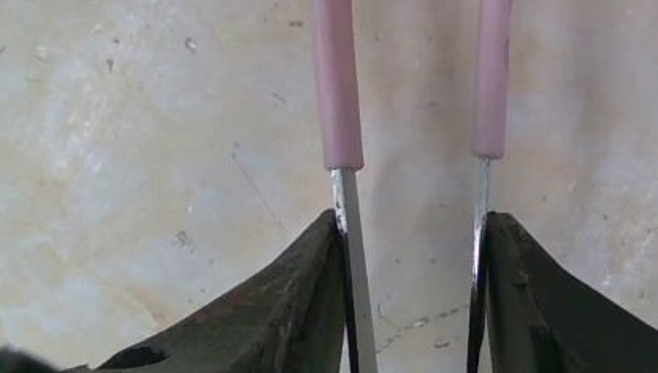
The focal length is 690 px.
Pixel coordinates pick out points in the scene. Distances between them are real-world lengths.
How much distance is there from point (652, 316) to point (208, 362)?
0.443 ft

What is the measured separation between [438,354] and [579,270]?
43 millimetres

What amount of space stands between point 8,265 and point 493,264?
0.466ft

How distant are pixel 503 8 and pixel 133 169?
0.106 metres

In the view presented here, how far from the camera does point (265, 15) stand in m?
0.181

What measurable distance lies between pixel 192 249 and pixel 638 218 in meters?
0.117

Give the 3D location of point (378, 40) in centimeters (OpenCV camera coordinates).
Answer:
(1.3, -3.8, 17.6)

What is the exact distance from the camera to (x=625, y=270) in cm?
16.9

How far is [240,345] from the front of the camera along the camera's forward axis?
0.083m

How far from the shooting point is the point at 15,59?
7.73 inches

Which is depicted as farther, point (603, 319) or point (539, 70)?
point (539, 70)

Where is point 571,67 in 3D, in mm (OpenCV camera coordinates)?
(62, -30, 166)

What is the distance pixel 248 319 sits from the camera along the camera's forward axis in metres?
0.091

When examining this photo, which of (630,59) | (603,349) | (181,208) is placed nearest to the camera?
(603,349)

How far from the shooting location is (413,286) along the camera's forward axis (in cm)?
18.1

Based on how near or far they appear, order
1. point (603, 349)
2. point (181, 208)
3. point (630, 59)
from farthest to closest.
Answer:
point (181, 208) → point (630, 59) → point (603, 349)

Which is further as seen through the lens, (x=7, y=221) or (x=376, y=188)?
(x=7, y=221)

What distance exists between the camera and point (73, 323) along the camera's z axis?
20.2 centimetres

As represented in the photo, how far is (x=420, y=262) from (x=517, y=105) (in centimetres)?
4.8

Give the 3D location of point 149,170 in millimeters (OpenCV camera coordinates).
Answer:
(-46, -5, 192)

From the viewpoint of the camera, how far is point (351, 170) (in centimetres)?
17.4

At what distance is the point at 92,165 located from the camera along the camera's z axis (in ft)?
0.641

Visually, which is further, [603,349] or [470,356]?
[470,356]
